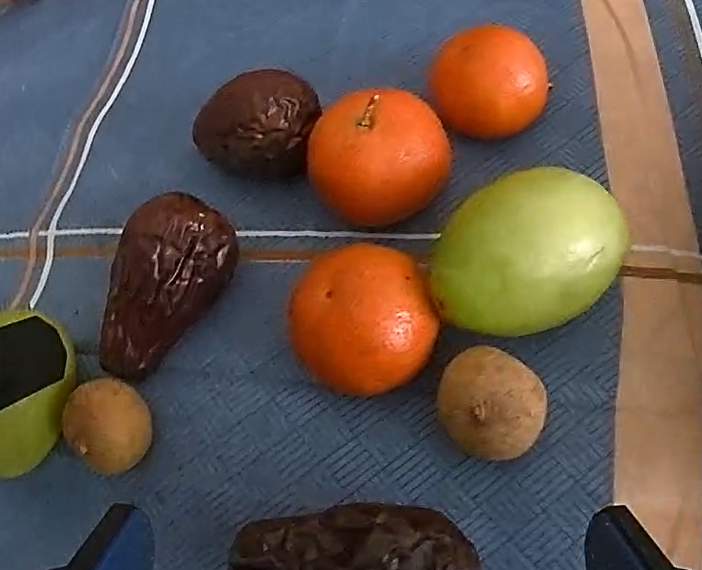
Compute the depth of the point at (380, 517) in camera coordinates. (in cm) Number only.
10.3
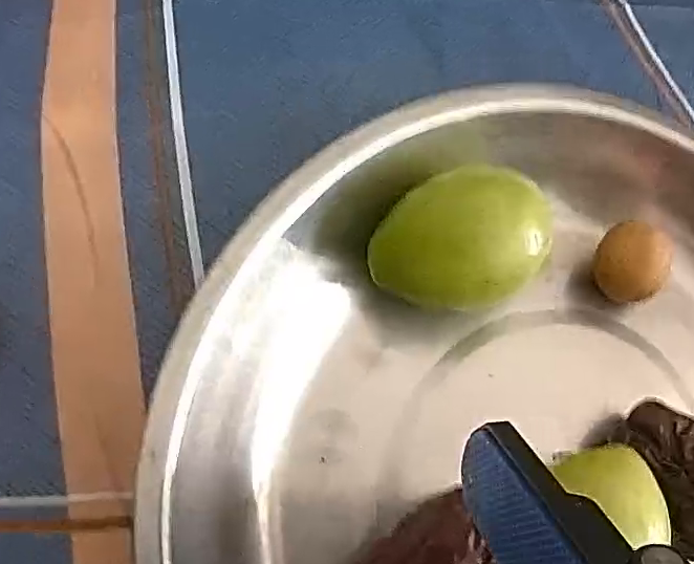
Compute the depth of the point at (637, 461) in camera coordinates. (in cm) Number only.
14.4
